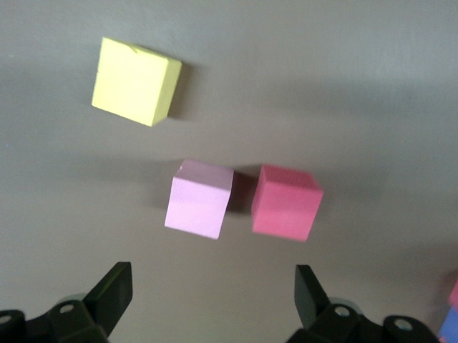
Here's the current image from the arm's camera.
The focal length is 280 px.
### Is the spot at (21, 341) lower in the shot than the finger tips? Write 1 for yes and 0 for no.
1

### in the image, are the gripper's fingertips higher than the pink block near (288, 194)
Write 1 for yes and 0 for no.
0

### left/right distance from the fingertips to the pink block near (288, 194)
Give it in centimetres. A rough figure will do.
7 right

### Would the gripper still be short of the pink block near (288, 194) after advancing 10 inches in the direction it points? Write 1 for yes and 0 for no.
0

